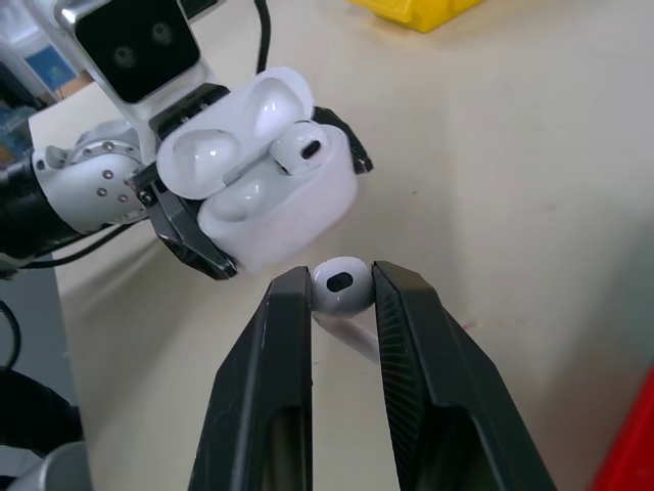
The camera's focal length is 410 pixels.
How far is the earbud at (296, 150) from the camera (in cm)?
12.4
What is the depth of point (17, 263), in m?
0.259
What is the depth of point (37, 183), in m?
0.239
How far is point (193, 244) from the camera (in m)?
0.143
